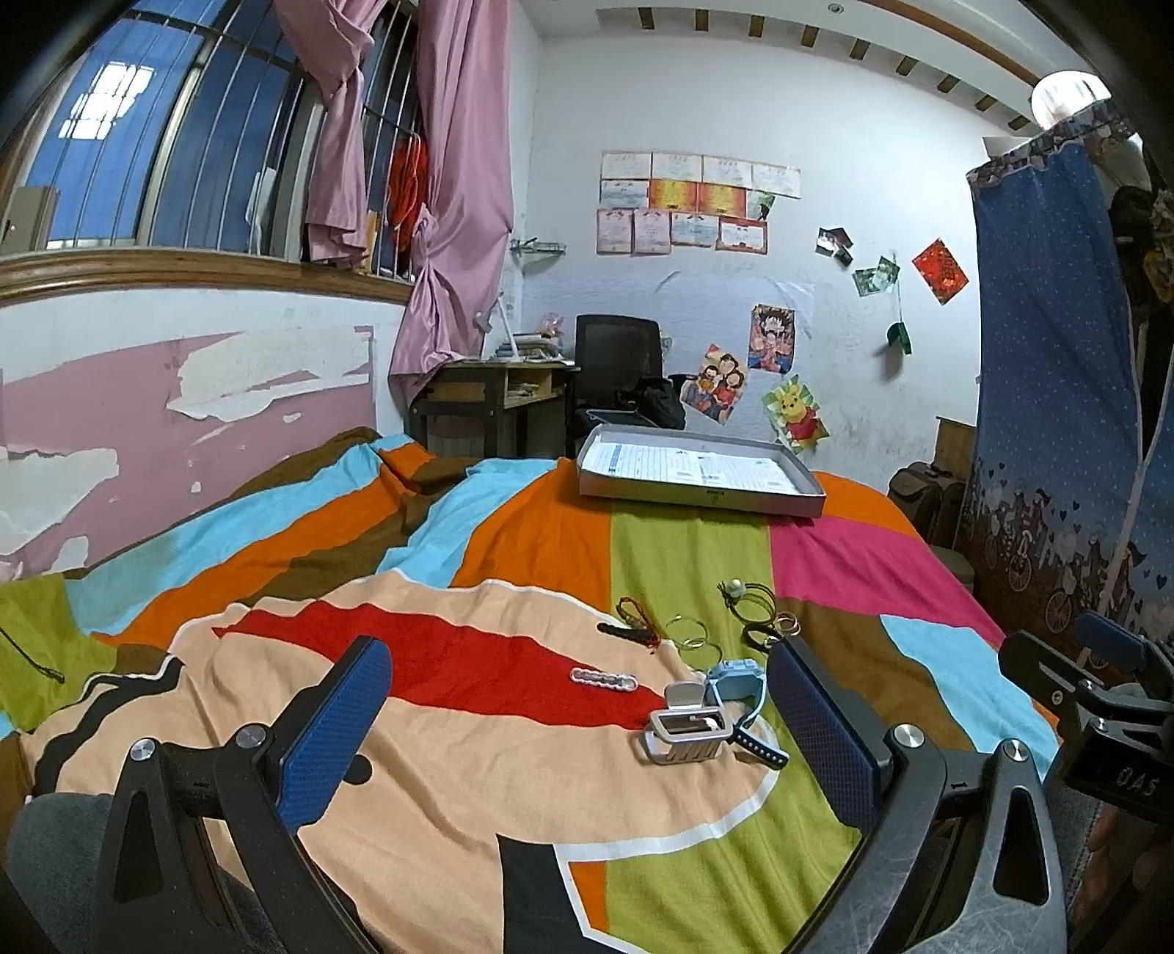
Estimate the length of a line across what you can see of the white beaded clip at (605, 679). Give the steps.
Real span ≈ 5.8 cm
Edge pixels: (570, 674), (638, 685)
Apparent span = sqrt((638 - 570)^2 + (685 - 674)^2) = 69 px
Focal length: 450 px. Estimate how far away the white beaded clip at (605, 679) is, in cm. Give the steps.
Distance = focal length * real span / apparent span = 450 * 5.8 / 69 = 37.8 cm
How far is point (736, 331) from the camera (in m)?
2.178
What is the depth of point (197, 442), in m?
0.673
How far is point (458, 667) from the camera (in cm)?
35.6
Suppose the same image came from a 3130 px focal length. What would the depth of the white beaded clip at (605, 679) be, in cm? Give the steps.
Distance = focal length * real span / apparent span = 3130 * 5.8 / 69 = 263.1 cm
